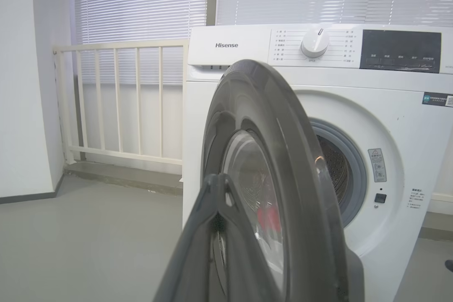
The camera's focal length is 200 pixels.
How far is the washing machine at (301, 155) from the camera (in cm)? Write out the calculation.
Real span ≈ 57.7 cm
Endpoints: (182, 146), (439, 167)
Span in pixels = √((439 - 182)² + (167 - 146)²) = 258 px
Depth = focal length × real span / span in pixels = 200 × 57.7 / 258 = 44.7 cm
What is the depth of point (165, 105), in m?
1.306
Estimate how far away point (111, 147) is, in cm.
150.5
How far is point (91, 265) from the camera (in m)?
0.806
